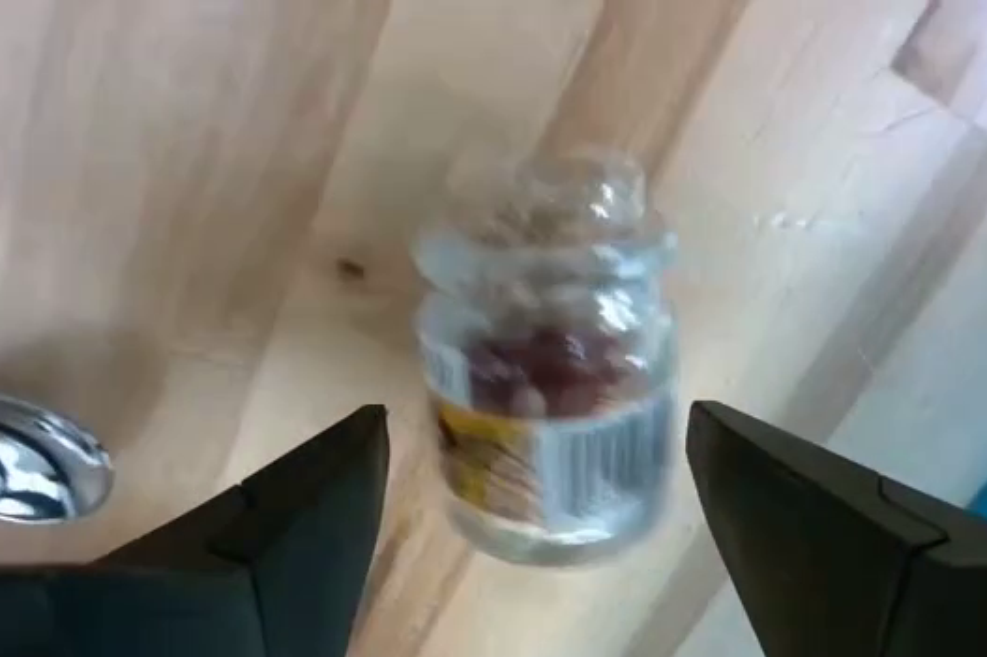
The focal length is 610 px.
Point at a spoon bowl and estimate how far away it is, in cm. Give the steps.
Pixel: (2, 459)
Endpoints: (2, 519), (14, 398)
Size in pixels = √((14 − 2)² + (519 − 398)²) = 122 px
Real size ≈ 2.3 cm
Distance from the camera = focal length × real size / size in pixels = 610 × 2.3 / 122 = 11.5 cm
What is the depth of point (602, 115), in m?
0.109
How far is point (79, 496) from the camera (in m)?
0.114
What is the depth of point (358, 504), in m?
0.088
